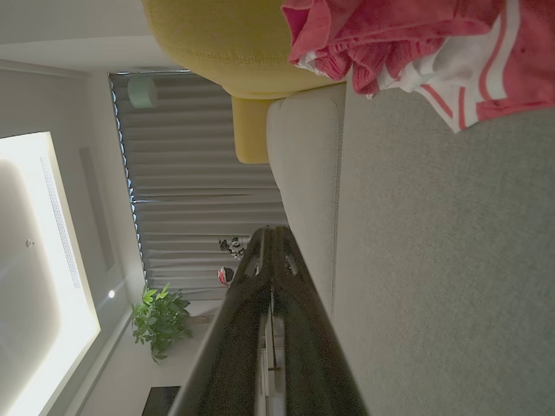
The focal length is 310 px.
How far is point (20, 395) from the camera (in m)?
2.44
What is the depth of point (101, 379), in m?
3.29
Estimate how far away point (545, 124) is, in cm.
12.2
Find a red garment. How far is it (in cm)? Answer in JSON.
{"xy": [378, 11], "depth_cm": 13.7}
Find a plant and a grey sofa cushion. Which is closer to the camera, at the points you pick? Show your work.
Plant: pixel (160, 313), depth ≈ 358.4 cm
Grey sofa cushion: pixel (316, 195), depth ≈ 71.3 cm
Compare the depths: 71.3 < 358.4
Closer: grey sofa cushion
